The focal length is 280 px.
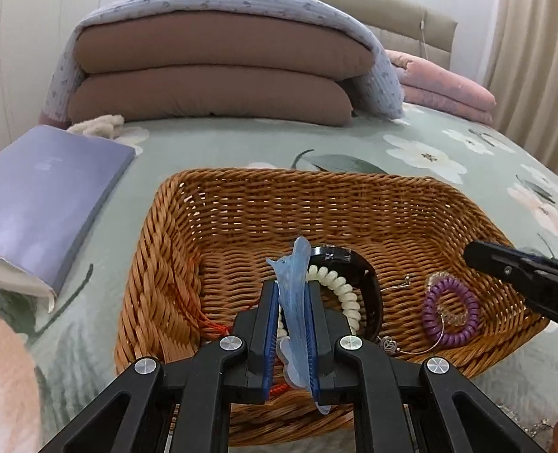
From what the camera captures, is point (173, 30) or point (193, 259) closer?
point (193, 259)

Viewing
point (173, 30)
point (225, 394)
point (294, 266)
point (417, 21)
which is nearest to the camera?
point (225, 394)

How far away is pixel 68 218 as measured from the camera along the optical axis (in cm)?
21.3

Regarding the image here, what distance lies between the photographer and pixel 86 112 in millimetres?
423

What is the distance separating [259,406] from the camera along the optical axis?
88mm

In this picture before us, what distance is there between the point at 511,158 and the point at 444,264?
0.836m

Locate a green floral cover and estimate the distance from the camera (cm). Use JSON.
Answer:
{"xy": [435, 142], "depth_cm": 60.8}

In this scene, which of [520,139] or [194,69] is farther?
[520,139]

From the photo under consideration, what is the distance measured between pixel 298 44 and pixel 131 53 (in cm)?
32.4

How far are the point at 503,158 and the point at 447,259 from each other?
2.433ft

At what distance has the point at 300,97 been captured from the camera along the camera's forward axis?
1.683 ft

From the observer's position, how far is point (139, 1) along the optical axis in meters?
0.340

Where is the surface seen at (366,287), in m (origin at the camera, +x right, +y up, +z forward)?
(0.054, -0.039, 0.166)

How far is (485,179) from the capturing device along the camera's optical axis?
18.52 inches

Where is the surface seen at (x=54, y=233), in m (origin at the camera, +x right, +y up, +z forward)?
(-0.202, -0.008, 0.191)

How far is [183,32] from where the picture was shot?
397mm

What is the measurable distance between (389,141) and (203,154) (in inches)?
15.01

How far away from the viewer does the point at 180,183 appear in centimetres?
20.2
